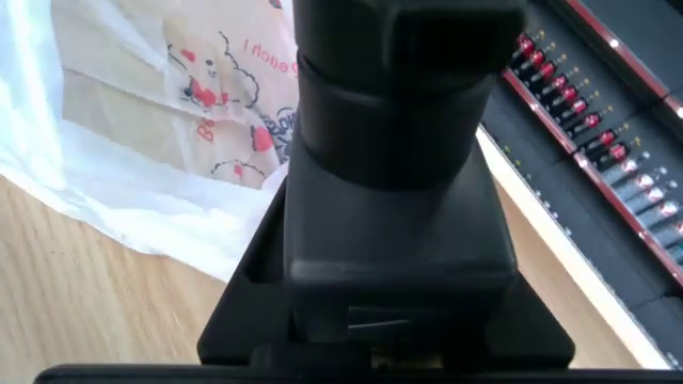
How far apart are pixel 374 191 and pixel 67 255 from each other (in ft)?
0.623

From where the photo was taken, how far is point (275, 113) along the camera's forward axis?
41.6 cm

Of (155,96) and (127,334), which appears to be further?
(155,96)

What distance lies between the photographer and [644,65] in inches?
42.10

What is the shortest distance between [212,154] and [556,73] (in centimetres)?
129.1

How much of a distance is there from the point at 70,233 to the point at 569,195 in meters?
1.236

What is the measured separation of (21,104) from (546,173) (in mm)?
1265

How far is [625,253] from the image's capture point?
97.7 cm

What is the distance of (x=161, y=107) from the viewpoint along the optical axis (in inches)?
11.49

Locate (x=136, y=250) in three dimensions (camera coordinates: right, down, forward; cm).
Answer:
(-12.2, 3.5, 20.9)

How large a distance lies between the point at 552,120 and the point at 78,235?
4.308ft

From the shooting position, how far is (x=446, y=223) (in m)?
0.069

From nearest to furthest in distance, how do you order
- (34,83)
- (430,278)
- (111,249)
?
(430,278) → (34,83) → (111,249)

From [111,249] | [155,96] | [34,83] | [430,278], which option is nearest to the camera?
[430,278]

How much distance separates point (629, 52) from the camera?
1100mm

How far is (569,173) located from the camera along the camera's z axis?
1093 millimetres

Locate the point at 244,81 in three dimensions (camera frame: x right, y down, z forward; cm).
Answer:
(-11.1, -13.0, 41.0)

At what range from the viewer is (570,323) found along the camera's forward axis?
423 millimetres

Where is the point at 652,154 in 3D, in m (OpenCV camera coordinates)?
(0.909, -0.112, 1.010)

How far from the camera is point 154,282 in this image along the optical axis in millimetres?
207

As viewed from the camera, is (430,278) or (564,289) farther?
(564,289)

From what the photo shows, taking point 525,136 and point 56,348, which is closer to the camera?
point 56,348

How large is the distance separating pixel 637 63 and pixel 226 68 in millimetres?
1285
